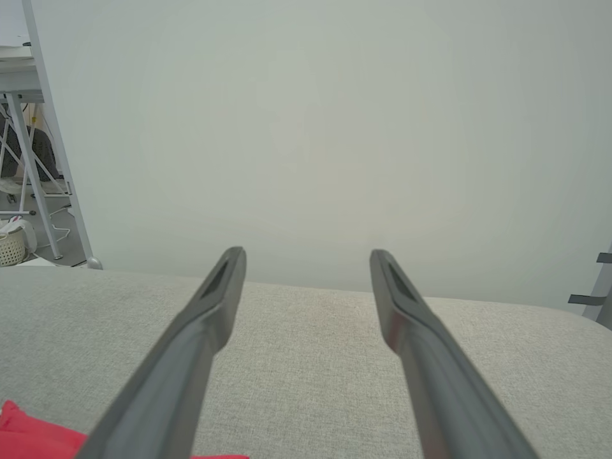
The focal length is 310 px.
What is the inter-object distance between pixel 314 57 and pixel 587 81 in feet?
1.281

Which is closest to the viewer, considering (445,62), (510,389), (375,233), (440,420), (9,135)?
(440,420)

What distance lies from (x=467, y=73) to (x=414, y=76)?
75mm

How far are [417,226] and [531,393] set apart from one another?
0.997 ft

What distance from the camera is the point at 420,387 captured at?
6.9 centimetres

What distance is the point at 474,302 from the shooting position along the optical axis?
0.434 meters

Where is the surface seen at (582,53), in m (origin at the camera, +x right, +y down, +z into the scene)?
(0.381, -0.243, 0.423)

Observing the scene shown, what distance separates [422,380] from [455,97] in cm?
50.6

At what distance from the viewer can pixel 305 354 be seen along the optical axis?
331 mm

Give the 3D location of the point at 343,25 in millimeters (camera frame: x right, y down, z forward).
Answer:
(56, -306, 466)

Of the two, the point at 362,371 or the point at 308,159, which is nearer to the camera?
the point at 362,371

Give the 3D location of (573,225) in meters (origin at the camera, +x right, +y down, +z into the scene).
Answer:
(0.436, -0.006, 0.513)

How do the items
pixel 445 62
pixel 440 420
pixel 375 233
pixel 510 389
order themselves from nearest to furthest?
1. pixel 440 420
2. pixel 510 389
3. pixel 445 62
4. pixel 375 233

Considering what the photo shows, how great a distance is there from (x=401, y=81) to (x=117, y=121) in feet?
1.682

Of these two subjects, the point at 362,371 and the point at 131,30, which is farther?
the point at 131,30

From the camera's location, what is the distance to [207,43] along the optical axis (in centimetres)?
50.5

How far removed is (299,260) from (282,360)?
0.986 ft

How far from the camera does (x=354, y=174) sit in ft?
1.768

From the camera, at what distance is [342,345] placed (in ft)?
1.128

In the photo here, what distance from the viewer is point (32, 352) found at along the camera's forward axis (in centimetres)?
32.0

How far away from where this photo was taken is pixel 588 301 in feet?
1.883

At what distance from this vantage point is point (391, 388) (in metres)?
0.294

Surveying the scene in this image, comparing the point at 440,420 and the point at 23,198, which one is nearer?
the point at 440,420
